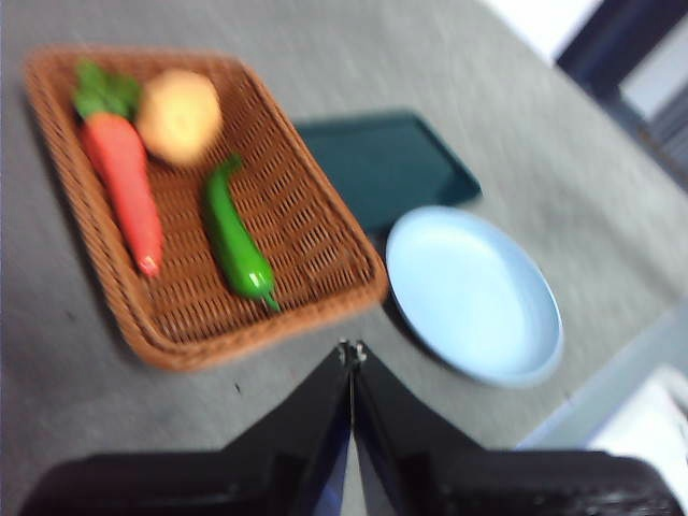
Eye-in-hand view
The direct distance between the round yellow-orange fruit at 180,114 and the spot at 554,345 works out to 39.9 cm.
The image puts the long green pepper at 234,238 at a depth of 37.1 cm.
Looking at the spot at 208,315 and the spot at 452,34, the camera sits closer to the spot at 208,315.
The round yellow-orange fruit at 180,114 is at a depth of 39.1 cm.
